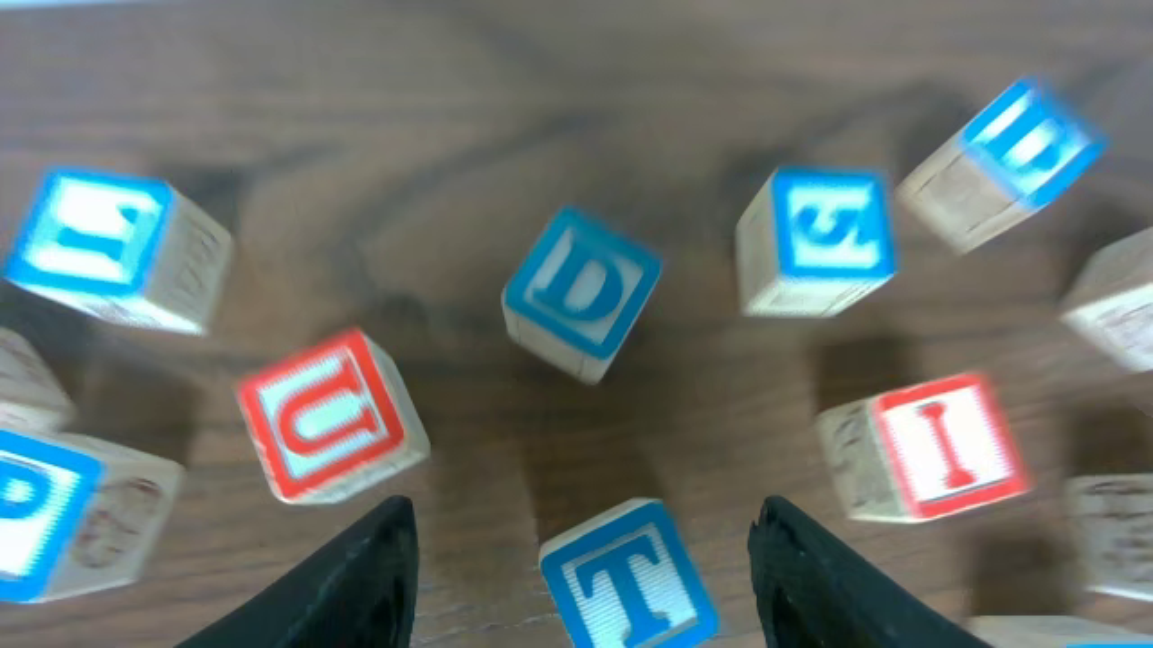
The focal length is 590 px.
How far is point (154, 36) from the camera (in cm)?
18.0
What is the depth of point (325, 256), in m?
0.167
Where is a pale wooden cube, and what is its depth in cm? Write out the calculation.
Pixel: (923, 458)
Opposite edges: (904, 389), (940, 516)
Size in pixels = sqrt((940 - 904)^2 + (516 - 389)^2) = 132 px
Real size ≈ 2.9 cm
Depth = focal length * real size / size in pixels = 590 * 2.9 / 132 = 13.0 cm
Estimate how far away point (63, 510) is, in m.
0.120
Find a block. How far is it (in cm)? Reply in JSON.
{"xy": [121, 252], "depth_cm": 13.6}
